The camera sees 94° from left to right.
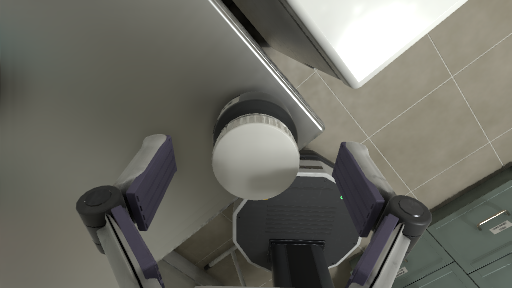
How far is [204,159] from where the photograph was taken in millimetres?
194

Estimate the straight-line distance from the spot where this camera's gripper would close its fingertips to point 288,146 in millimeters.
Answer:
22

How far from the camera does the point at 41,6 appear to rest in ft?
0.493

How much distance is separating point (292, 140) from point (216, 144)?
0.129 feet

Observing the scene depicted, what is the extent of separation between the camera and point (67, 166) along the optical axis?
0.643ft

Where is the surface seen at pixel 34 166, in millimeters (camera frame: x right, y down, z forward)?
(-181, 18, 196)

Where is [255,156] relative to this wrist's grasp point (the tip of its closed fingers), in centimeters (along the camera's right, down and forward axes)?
(0.0, -0.1, -1.0)

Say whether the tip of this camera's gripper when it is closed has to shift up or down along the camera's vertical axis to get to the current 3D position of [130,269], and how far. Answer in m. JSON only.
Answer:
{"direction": "down", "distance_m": 0.029}

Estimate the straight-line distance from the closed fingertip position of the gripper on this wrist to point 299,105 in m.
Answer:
0.063

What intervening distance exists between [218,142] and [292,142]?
3.8 cm

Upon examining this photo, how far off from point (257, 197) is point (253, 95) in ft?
0.215

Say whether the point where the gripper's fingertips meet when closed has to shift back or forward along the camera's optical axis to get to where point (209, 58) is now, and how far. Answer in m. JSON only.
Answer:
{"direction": "forward", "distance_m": 0.027}

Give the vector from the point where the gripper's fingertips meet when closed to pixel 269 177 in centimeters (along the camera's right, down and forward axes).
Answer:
(0.8, 1.1, -0.4)

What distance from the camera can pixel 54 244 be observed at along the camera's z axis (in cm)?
23.0

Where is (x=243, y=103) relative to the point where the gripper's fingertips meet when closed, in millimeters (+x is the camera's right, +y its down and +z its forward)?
(-7, -32, 9)

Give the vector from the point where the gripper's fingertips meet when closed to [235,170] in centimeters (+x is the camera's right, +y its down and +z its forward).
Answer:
(-1.1, 0.7, -0.6)

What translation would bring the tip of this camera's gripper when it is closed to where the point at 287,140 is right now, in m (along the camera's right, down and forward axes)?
(0.016, -0.009, -0.013)

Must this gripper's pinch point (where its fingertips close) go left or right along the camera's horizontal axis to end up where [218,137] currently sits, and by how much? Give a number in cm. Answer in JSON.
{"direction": "left", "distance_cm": 2.1}

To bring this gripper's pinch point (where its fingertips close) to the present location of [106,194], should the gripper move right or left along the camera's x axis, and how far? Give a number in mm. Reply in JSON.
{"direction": "left", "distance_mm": 56}

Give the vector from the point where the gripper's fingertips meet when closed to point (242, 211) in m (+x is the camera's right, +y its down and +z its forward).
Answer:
(-0.054, 0.262, 0.821)
